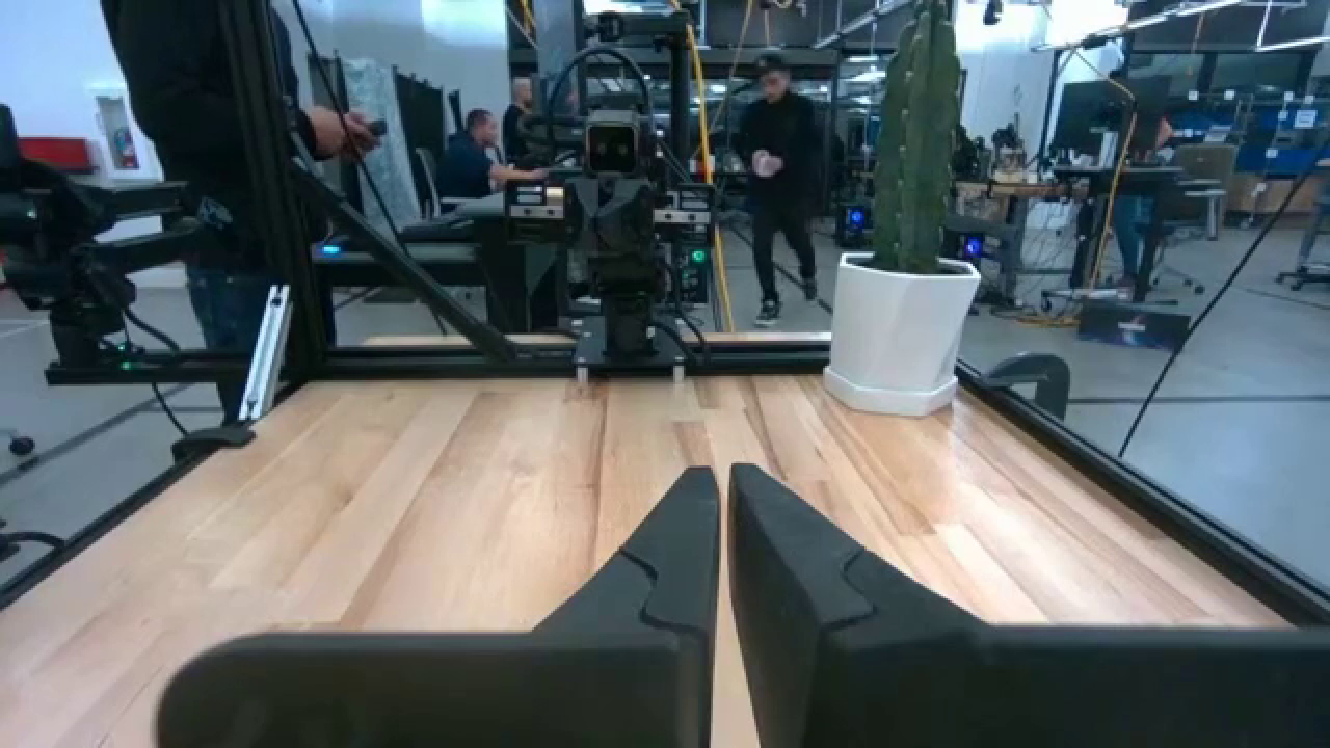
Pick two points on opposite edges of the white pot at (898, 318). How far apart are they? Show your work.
Real span ~ 13.6 cm
Edges: (892, 412), (909, 274)
Apparent span = sqrt((909 - 892)**2 + (412 - 274)**2) = 139 px
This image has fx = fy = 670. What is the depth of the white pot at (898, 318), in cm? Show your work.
Distance from the camera = focal length * real span / apparent span = 670 * 13.6 / 139 = 65.6 cm
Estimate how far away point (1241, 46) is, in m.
4.957
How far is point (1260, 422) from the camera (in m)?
2.867
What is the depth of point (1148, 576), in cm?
40.9
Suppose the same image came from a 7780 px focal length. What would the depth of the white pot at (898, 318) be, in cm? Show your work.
Distance from the camera = focal length * real span / apparent span = 7780 * 13.6 / 139 = 761.2 cm
